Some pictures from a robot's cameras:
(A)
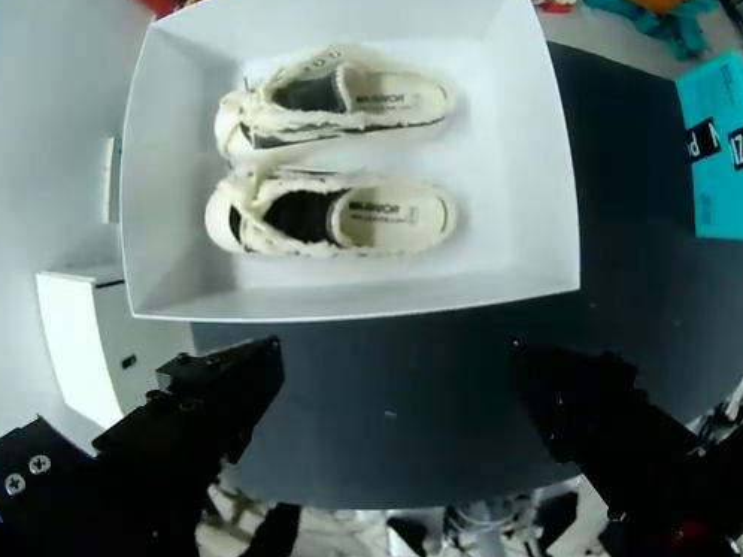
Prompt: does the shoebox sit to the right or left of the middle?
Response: Right

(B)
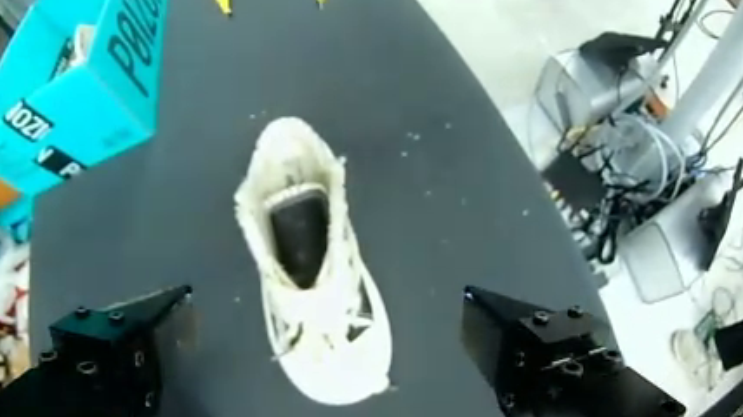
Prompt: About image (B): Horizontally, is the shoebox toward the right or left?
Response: Left

